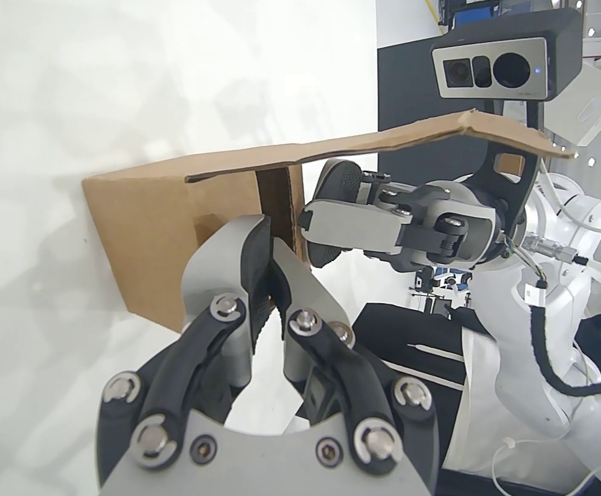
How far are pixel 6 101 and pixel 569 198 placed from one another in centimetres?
37.1

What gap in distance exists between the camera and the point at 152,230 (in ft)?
0.41

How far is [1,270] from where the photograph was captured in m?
0.11

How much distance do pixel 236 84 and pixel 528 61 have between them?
0.603 ft

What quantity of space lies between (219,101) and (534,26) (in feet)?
0.61

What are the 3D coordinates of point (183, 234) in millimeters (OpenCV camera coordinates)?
(-48, -6, 117)

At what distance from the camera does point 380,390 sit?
0.233 feet

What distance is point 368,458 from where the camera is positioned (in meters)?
0.06

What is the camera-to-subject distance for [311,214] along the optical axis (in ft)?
0.47

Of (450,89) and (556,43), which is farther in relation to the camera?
(450,89)

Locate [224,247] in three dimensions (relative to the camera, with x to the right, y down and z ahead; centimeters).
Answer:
(-2.6, 0.0, 10.0)

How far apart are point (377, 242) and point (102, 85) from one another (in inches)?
6.44

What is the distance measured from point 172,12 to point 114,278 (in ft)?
0.55

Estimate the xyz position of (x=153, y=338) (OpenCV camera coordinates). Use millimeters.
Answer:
(-97, 60, 185)

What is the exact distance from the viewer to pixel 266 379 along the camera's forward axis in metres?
0.32

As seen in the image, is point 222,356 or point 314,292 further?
point 314,292

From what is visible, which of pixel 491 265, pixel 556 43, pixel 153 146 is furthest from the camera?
pixel 491 265

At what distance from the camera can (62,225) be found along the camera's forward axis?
0.429ft

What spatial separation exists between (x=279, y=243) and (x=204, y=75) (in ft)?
0.50

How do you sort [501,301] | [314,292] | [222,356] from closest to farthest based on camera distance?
[222,356], [314,292], [501,301]

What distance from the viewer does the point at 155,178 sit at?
0.366 feet

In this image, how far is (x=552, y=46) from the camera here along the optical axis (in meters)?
0.13

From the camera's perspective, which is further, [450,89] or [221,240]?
[450,89]
